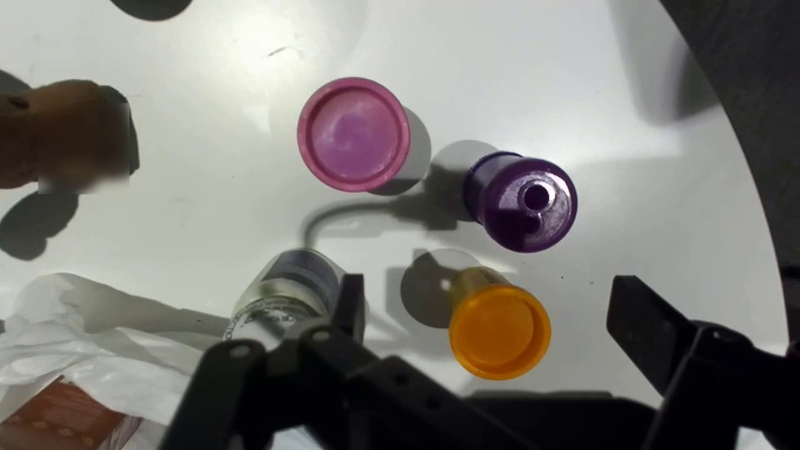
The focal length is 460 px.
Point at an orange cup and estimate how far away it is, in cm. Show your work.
Position in the image: (500, 332)
Opposite edges: (467, 371), (517, 287)
Span in pixels = √((517 - 467)² + (371 - 287)²) = 98 px
Actual span ≈ 5.1 cm
Depth = focal length · actual span / span in pixels = 460 · 5.1 / 98 = 23.9 cm
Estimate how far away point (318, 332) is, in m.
0.115
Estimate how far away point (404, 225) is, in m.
0.274
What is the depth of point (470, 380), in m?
0.302
